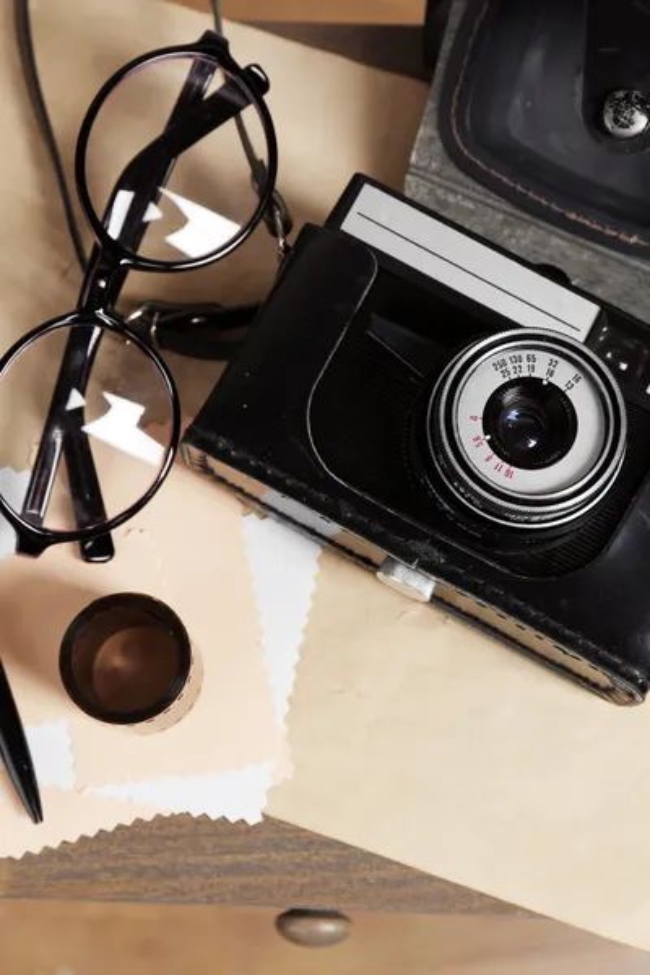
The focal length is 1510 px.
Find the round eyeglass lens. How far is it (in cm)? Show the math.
Pixel: (177, 160)
Edge pixels: (168, 262), (187, 56)
Apparent span = sqrt((187 - 168)^2 + (262 - 56)^2) = 207 px
True span ≈ 5.3 cm
Depth = focal length * true span / apparent span = 1510 * 5.3 / 207 = 38.7 cm
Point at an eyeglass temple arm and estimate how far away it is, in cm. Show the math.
Pixel: (77, 377)
Edge pixels: (38, 524), (199, 60)
Apparent span = sqrt((199 - 38)^2 + (524 - 60)^2) = 491 px
True span ≈ 12.2 cm
Depth = focal length * true span / apparent span = 1510 * 12.2 / 491 = 37.5 cm
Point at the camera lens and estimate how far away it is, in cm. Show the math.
Pixel: (527, 428)
Edge pixels: (437, 381), (616, 473)
Apparent span = sqrt((616 - 437)^2 + (473 - 381)^2) = 201 px
True span ≈ 4.4 cm
Depth = focal length * true span / apparent span = 1510 * 4.4 / 201 = 33.1 cm
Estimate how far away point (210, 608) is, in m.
0.371
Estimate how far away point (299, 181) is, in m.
0.394
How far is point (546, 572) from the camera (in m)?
0.334
